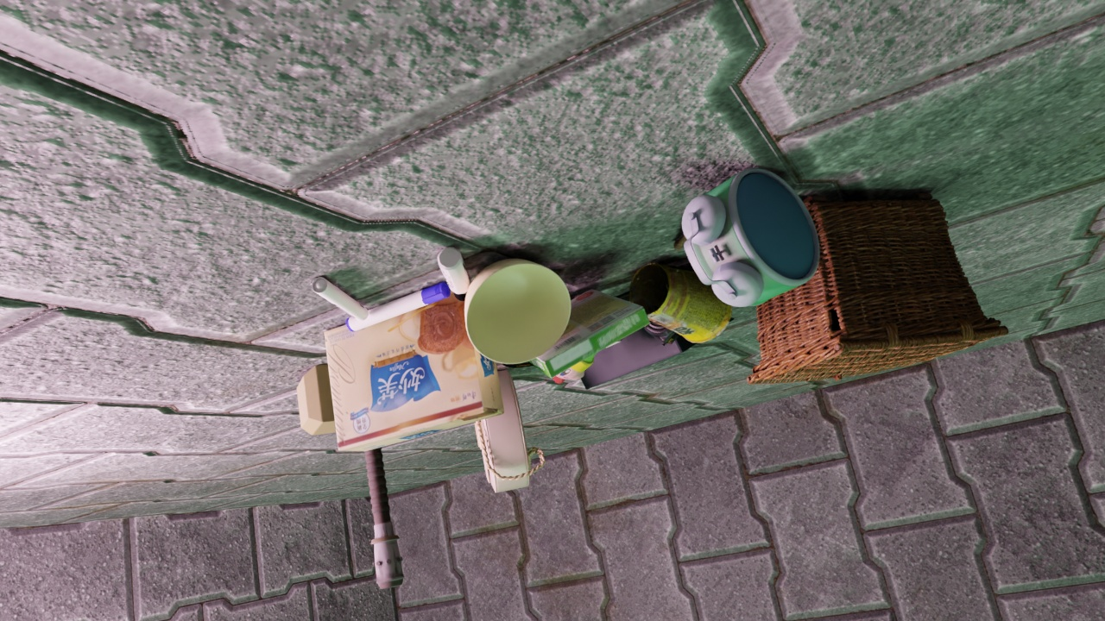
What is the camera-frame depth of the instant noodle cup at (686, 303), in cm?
100.5
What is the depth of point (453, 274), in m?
0.842
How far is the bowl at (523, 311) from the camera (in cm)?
87.6
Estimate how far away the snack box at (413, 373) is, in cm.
95.7
